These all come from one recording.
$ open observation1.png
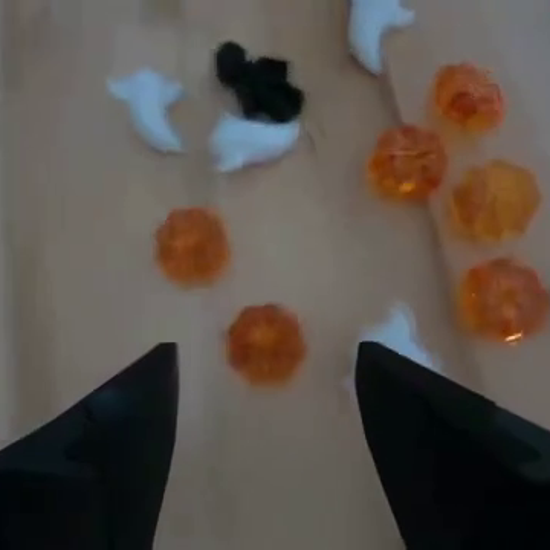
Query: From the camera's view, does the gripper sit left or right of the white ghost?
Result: right
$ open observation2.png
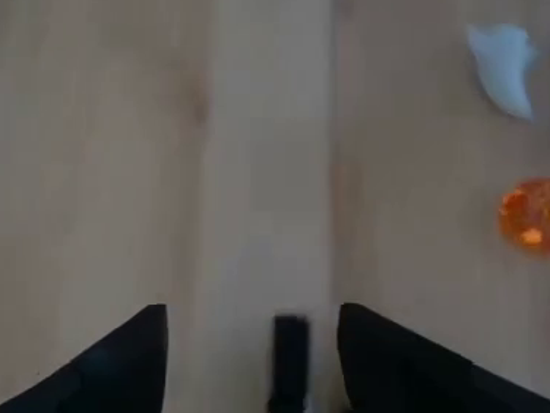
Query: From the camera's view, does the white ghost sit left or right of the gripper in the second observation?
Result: right
